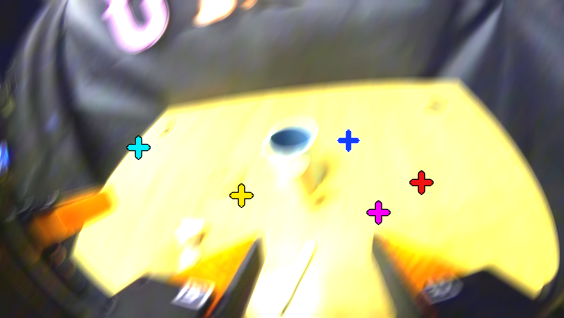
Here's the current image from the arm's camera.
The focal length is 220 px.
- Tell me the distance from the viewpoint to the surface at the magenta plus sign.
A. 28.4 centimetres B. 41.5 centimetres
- A
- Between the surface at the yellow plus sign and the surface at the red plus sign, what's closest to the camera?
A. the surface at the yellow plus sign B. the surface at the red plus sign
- B
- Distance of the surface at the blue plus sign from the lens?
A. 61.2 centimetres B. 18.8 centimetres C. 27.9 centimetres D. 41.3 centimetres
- D
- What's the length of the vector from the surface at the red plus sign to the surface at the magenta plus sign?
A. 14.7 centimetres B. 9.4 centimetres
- B
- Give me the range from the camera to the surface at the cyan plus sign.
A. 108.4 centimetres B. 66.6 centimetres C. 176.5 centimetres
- B
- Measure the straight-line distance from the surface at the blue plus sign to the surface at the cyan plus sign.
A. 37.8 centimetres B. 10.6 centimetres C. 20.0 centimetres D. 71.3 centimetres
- D
